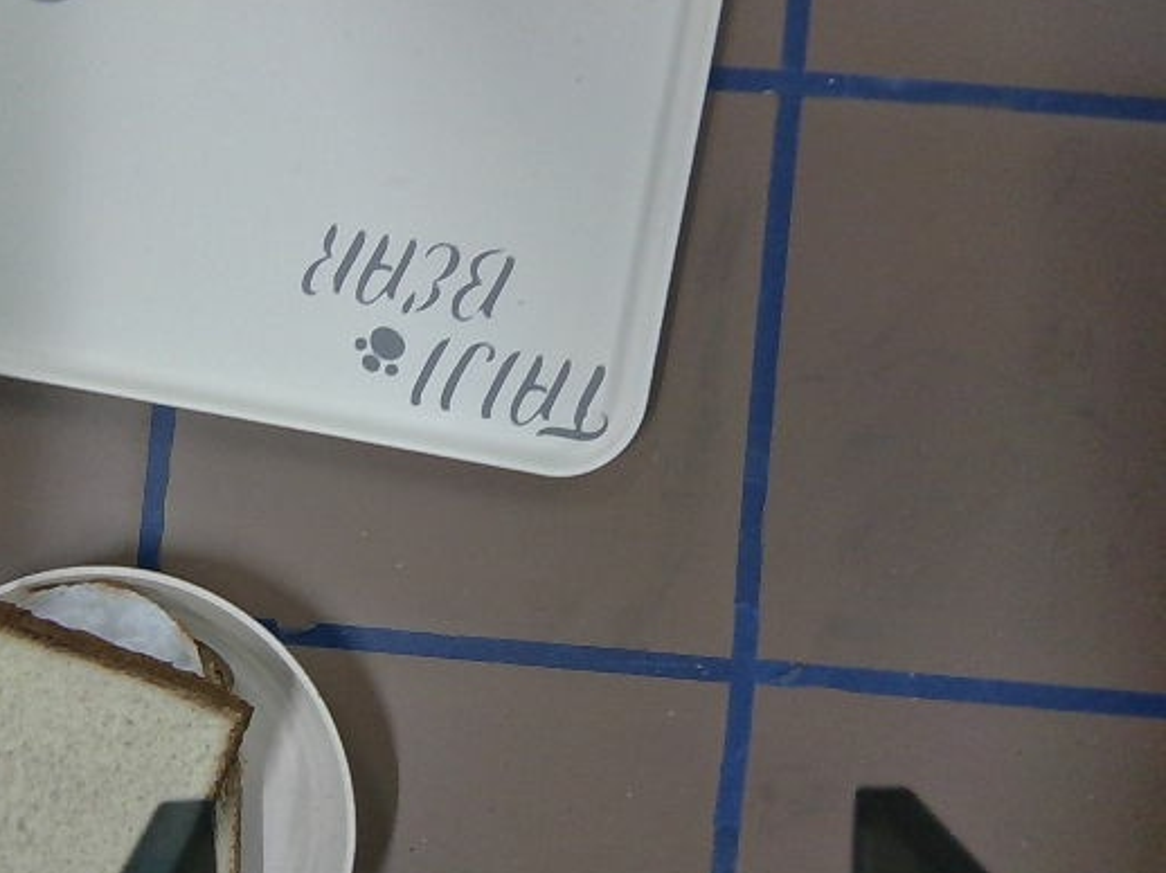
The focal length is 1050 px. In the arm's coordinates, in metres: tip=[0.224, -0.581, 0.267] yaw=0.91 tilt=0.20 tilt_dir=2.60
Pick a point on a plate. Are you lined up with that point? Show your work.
Plate: at (298, 811)
Going straight down, the gripper lands at: (499, 637)
Error right in the picture ≈ -0.082 m
Error up in the picture ≈ -0.067 m
Picture right, in the arm's axes = (cos(yaw), sin(yaw)) = (cos(0.91), sin(0.91)) = (0.614, 0.790)
Picture up, in the arm's axes = (-sin(yaw), cos(yaw)) = (-0.790, 0.614)
Move = error right * picture right + error up * picture up = -0.082 * (0.614, 0.790) + (-0.067) * (-0.790, 0.614) = (0.003, -0.106) m
Goal = tip + move = (0.224, -0.581) + (0.003, -0.106) = (0.227, -0.687) m
Distance to move = sqrt(0.003^2 + (-0.106)^2) = 0.106 m
Lined up (within 0.02 m)? 0.106 >= 0.02, so no
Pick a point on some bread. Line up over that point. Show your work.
Bread: at (68, 732)
Going straight down, the gripper lands at: (499, 637)
Error right in the picture ≈ -0.160 m
Error up in the picture ≈ -0.028 m
Picture right, in the arm's axes = (cos(yaw), sin(yaw)) = (cos(0.91), sin(0.91)) = (0.614, 0.790)
Picture up, in the arm's axes = (-sin(yaw), cos(yaw)) = (-0.790, 0.614)
Move = error right * picture right + error up * picture up = -0.160 * (0.614, 0.790) + (-0.028) * (-0.790, 0.614) = (-0.076, -0.144) m
Goal = tip + move = (0.224, -0.581) + (-0.076, -0.144) = (0.148, -0.725) m
Distance to move = sqrt((-0.076)^2 + (-0.144)^2) = 0.163 m
Lined up already (within 0.02 m)? 0.163 >= 0.02, so no
